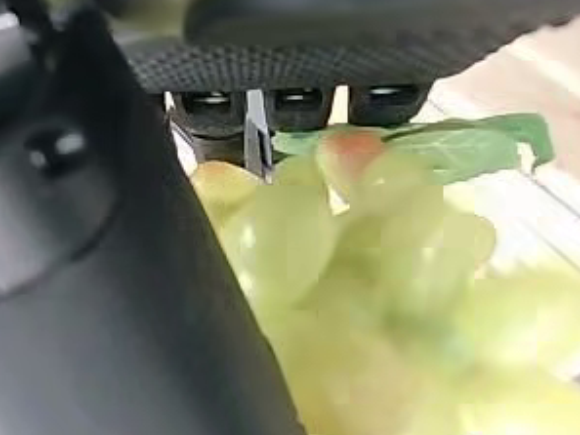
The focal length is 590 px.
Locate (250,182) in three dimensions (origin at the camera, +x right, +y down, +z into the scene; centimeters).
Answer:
(-0.7, -0.6, 10.8)

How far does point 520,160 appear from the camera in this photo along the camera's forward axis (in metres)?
0.132

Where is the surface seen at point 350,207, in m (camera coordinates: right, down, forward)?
(0.010, -0.002, 0.103)

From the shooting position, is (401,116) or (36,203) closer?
(36,203)

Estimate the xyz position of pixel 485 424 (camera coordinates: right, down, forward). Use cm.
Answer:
(3.3, 3.6, 10.2)

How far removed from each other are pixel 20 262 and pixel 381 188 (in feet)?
0.231

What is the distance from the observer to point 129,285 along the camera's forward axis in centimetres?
5.0

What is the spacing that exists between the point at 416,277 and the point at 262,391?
0.149ft

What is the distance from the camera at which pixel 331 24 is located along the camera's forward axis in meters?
0.063

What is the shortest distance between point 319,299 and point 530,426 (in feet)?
0.141

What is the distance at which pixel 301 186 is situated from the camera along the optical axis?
0.342ft

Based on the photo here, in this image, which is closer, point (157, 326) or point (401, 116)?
point (157, 326)

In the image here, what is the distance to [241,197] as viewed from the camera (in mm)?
103

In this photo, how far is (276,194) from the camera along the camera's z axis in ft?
0.336

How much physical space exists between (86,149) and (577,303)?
9.4cm

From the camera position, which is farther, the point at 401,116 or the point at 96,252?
the point at 401,116

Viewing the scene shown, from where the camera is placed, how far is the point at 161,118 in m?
0.057

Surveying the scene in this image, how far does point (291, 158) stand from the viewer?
0.113m

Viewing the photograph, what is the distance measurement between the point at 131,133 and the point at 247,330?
0.080 feet

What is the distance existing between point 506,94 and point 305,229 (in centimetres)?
37.4

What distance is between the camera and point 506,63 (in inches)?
17.44
